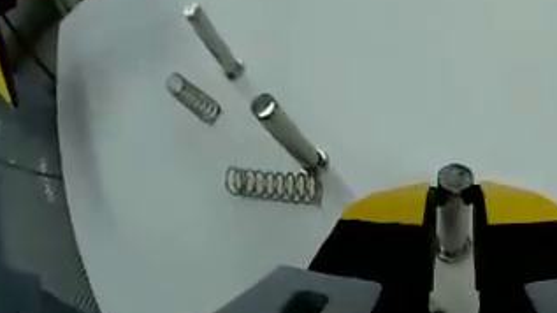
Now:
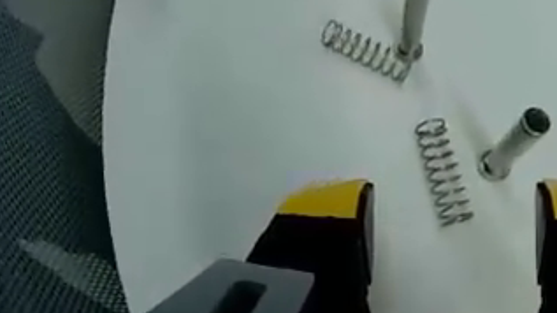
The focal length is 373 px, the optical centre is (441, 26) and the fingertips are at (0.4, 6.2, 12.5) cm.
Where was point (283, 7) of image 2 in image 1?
[193, 164]
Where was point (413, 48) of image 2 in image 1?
[314, 161]
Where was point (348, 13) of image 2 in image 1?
[247, 147]
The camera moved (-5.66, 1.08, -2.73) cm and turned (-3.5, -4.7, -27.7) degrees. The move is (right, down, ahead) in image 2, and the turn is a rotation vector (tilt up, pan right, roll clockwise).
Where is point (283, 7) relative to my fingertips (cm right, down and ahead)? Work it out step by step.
In image 1: (193, 164)
Lens distortion: too large to triangulate
Depth ≈ 21.8 cm
Right of the camera ≈ -9.8 cm
Down from the camera ≈ -1.2 cm
From the fingertips = (right, down, depth) − fingertips = (-9.8, -1.2, 21.8) − (0.4, 6.2, 12.5) = (-10.2, -7.4, 9.3) cm
Between the fingers? no
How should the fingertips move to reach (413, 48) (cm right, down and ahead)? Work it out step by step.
In image 1: (314, 161)
Lens distortion: too large to triangulate
Depth ≈ 20.4 cm
Right of the camera = (x − centre x) × depth / focal length = (413 − 441) × 20.4 / 373 = -1.5 cm
Down from the camera = (y − centre y) × depth / focal length = (48 − 26) × 20.4 / 373 = 1.2 cm
From the fingertips = (right, down, depth) − fingertips = (-1.5, 1.2, 20.4) − (0.4, 6.2, 12.5) = (-1.9, -5.0, 7.9) cm
Between the fingers? no
